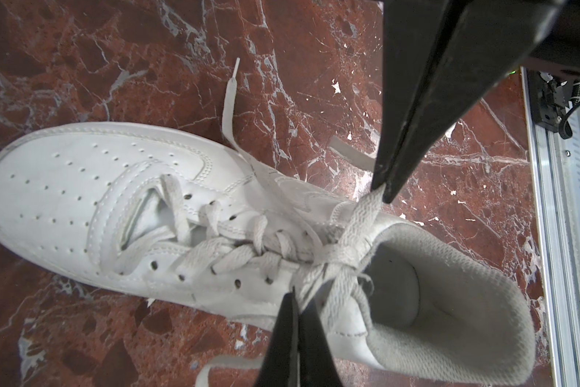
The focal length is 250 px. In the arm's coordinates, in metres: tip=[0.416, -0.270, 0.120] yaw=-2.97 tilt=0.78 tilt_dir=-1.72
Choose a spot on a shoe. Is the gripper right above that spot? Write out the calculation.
Shoe: pixel (145, 211)
Where the gripper would land: (255, 272)
Offset right in the image ≈ -0.065 m
Offset up in the image ≈ 0.036 m
Image right, in the arm's axes = (cos(yaw), sin(yaw)) = (cos(-2.97), sin(-2.97)) = (-0.985, -0.171)
Image up, in the arm's axes = (-sin(yaw), cos(yaw)) = (0.171, -0.985)
Move = offset right × image right + offset up × image up = -0.065 × (-0.985, -0.171) + 0.036 × (0.171, -0.985) = (0.070, -0.024) m
Goal = tip + move = (0.416, -0.270) + (0.070, -0.024) = (0.486, -0.294) m
Length of the move = √(0.070² + (-0.024)²) = 0.074 m
Lined up (within 0.02 m)? 0.074 ≥ 0.02, so no
